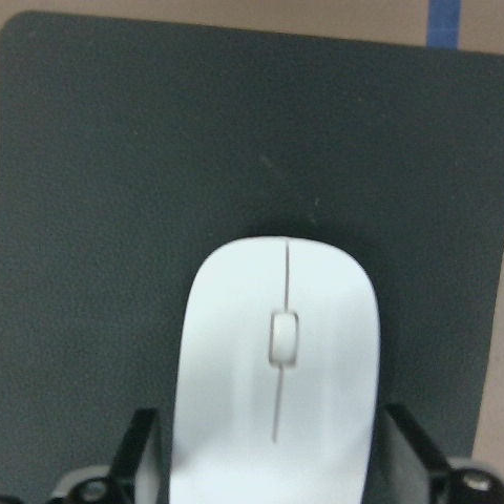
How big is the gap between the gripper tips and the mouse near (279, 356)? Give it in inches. 1.6
